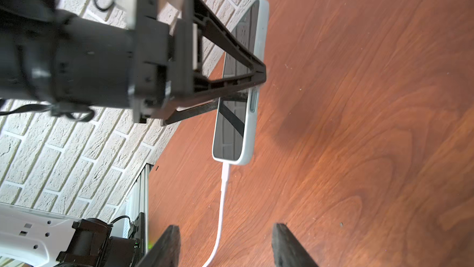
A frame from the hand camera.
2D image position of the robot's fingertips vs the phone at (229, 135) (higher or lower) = lower
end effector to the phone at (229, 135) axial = 4.1 inches
